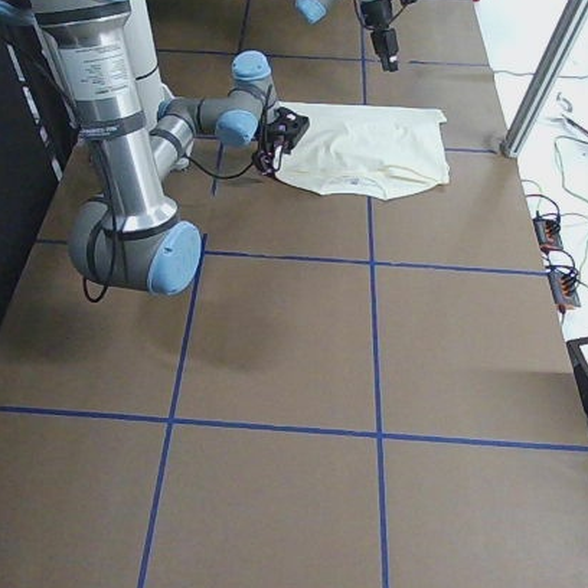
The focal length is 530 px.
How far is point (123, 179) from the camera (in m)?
0.742
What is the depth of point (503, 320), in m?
1.151
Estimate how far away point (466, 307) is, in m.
1.169
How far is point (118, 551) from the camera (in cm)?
89.3
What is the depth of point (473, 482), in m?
0.955
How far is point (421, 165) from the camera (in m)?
1.406
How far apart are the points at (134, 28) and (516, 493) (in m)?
1.213
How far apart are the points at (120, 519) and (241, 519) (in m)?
0.209
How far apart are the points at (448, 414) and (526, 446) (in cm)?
14.7
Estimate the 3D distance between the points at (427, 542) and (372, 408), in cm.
24.4
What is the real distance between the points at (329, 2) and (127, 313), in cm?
95.0
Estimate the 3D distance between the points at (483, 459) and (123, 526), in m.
0.655
